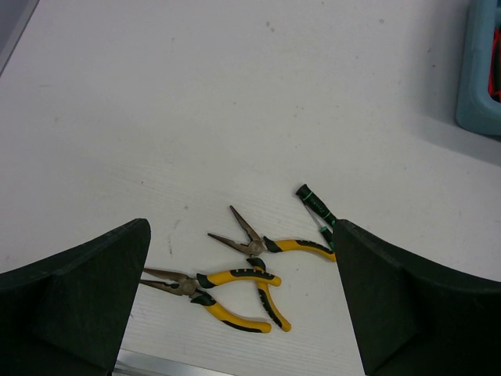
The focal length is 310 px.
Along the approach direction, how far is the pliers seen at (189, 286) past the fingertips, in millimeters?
Around 53mm forward.
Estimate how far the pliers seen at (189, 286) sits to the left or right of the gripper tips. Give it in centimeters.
6.5cm to the left, more or less.
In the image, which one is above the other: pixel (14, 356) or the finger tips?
In the image, the finger tips are above pixel (14, 356).
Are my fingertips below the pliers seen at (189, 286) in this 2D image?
No.
